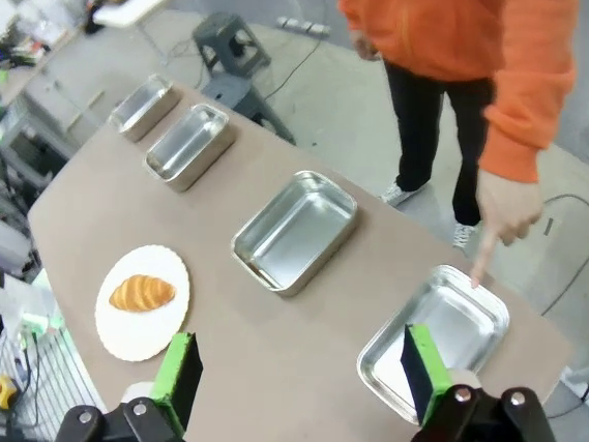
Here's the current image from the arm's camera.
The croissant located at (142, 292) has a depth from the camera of 59.6 cm.
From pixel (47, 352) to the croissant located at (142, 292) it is 53.7 cm.
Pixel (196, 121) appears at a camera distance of 78.7 cm.
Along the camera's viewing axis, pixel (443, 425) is 7.8 cm out.
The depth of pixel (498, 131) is 38.9 cm.
